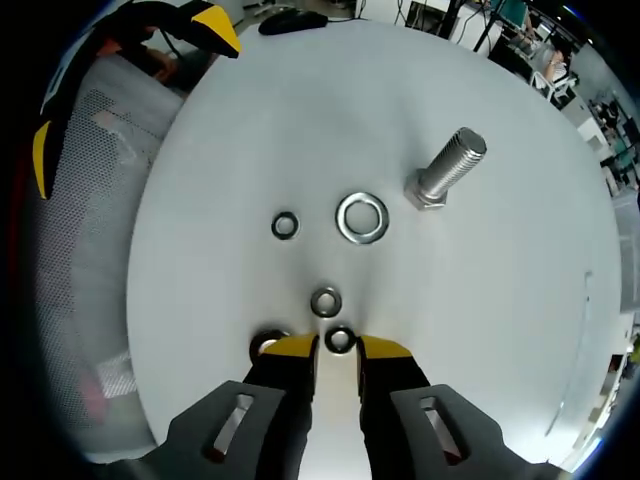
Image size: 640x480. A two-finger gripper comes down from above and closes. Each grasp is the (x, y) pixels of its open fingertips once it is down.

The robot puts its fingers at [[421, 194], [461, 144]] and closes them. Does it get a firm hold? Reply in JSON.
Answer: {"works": true}

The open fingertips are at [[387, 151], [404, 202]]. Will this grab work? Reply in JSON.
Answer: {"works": false, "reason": "misses"}

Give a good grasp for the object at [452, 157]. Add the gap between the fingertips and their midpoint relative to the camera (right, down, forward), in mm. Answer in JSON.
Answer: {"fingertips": [[417, 149], [470, 195]], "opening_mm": 41, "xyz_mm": [68, -41, 104]}

